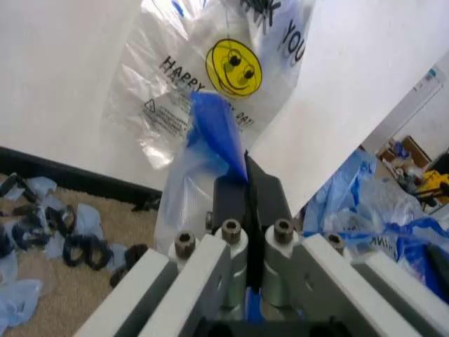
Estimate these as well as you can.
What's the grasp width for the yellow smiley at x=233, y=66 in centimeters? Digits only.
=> 9.9
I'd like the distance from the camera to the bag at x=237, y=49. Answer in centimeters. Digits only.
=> 35.3
